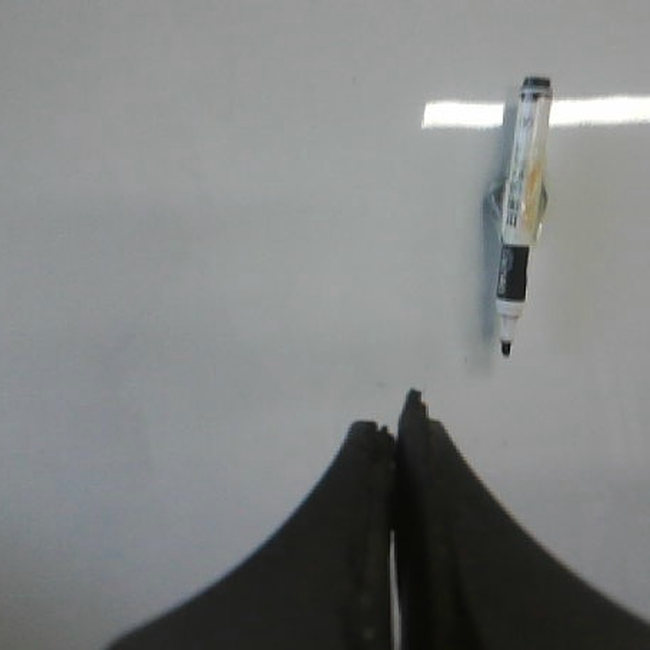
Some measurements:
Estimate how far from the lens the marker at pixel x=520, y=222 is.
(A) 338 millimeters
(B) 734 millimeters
(A) 338 millimeters
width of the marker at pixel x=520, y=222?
19 millimeters
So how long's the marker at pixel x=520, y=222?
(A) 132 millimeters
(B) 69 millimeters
(A) 132 millimeters
